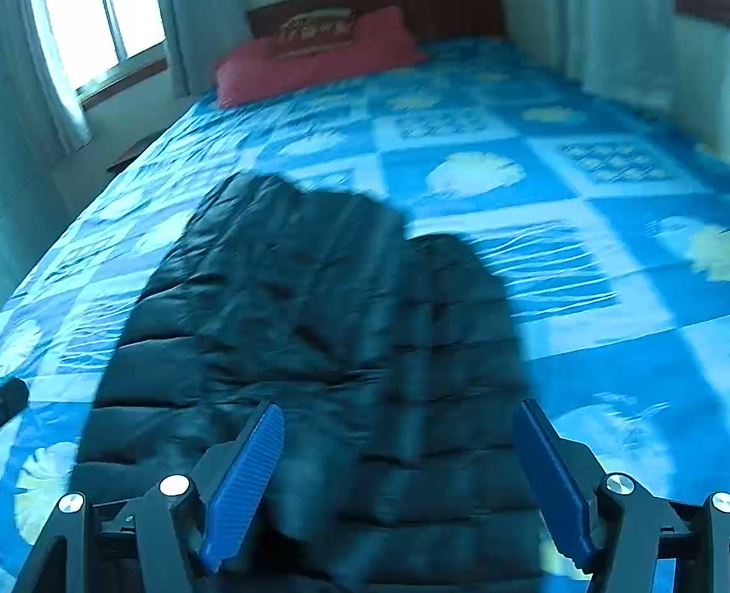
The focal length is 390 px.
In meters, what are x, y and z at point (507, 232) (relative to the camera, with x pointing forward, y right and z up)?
(0.407, 0.156, 0.072)

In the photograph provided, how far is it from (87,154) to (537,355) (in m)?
2.584

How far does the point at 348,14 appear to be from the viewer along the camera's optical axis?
1.321 meters

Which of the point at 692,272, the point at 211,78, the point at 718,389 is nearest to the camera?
the point at 718,389

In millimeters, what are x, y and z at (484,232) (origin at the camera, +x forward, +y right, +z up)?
(415, 132, 72)

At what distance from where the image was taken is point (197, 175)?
2.542 feet

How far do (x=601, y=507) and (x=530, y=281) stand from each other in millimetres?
311

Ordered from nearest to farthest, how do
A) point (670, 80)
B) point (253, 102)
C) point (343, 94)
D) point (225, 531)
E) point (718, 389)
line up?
point (225, 531) → point (718, 389) → point (670, 80) → point (343, 94) → point (253, 102)

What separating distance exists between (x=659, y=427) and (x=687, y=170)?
18.90 inches

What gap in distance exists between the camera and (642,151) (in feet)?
1.636

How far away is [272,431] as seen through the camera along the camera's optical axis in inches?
4.23

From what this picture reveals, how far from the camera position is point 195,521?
0.217 feet

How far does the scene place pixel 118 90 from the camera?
64.30 inches

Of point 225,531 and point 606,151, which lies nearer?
point 225,531

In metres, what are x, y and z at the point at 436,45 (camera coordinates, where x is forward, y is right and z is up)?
(1.401, 0.283, 1.077)

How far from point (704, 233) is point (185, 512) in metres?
0.532

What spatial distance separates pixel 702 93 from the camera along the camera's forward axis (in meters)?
0.428

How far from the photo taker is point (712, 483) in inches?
6.48

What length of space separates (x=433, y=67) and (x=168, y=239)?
105.8 centimetres

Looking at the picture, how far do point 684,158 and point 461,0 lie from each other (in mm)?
1426

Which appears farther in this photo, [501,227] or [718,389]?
[501,227]

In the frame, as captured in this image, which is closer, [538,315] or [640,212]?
[538,315]

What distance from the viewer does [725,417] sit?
0.191 meters
